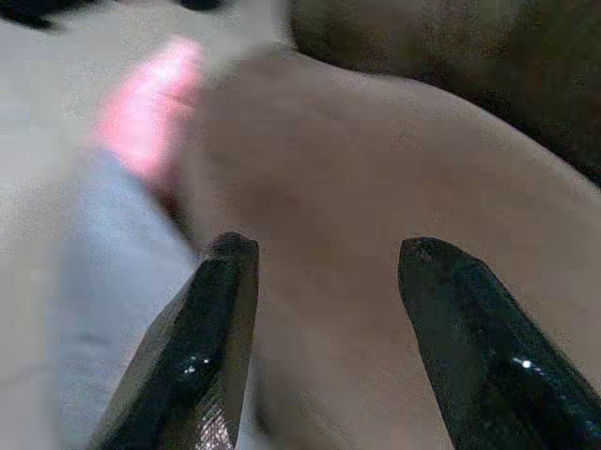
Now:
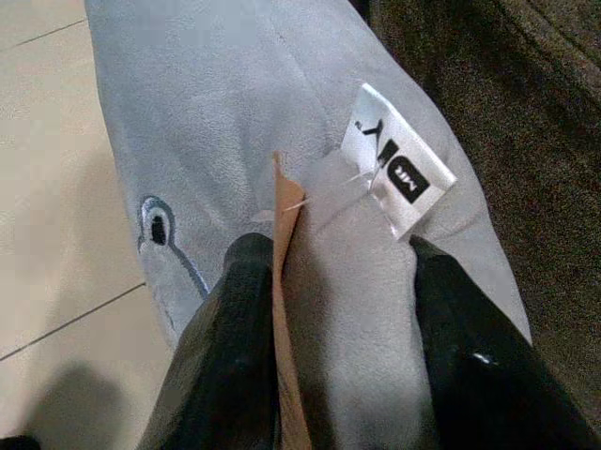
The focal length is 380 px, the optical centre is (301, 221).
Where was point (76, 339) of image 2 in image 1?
out of view
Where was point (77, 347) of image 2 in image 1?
out of view
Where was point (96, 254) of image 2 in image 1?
out of view
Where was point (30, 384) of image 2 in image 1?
out of view
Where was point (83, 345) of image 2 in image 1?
out of view
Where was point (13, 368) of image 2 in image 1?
out of view
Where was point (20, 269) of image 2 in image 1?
out of view
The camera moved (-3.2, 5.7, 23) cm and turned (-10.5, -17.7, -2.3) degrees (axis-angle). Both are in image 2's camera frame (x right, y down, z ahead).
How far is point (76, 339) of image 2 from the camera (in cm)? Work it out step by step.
Same point in image 1: out of view, so can't triangulate
Depth by eye ≈ 43.3 cm
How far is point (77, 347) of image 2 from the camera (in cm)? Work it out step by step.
Same point in image 1: out of view, so can't triangulate
Depth by eye ≈ 42.9 cm
